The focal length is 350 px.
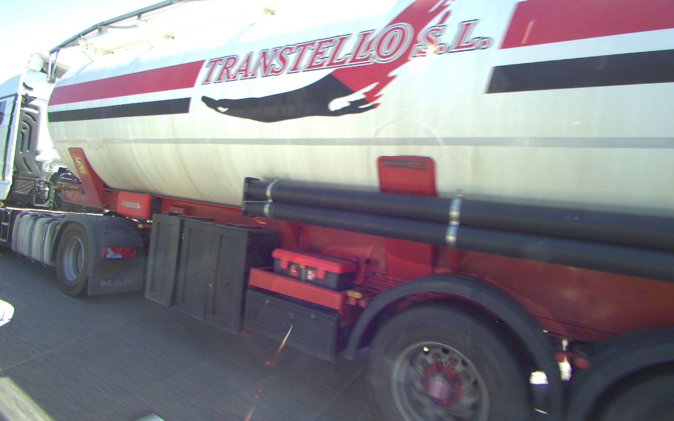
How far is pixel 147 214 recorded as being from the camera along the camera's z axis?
4824 mm

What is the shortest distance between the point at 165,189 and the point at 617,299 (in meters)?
4.69

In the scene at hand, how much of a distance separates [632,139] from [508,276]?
1.03 metres

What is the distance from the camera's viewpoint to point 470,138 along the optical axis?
213cm

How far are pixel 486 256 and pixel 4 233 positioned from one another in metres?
8.10

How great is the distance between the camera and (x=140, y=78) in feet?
13.6

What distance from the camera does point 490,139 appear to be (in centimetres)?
207

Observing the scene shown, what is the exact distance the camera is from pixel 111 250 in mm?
4282

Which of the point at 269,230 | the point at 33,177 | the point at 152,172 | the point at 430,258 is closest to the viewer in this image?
the point at 430,258

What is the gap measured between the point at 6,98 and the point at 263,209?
6.73m

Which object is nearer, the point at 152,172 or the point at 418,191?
the point at 418,191

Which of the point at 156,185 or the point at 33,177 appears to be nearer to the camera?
the point at 156,185

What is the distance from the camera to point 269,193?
343cm

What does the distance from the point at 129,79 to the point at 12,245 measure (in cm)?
394

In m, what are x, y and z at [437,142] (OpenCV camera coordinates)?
(0.64, -0.48, 2.23)

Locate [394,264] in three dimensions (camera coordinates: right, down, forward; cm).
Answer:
(47, 36, 293)

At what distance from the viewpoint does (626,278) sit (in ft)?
6.29

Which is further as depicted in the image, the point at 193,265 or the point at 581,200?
the point at 193,265

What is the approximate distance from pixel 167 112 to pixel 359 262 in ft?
8.77

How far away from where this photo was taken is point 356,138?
102 inches

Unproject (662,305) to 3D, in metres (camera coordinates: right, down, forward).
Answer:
(1.91, 0.48, 2.04)

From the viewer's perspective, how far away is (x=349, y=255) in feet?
10.4

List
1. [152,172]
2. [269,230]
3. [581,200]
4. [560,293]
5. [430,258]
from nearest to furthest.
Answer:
[581,200] → [560,293] → [430,258] → [269,230] → [152,172]
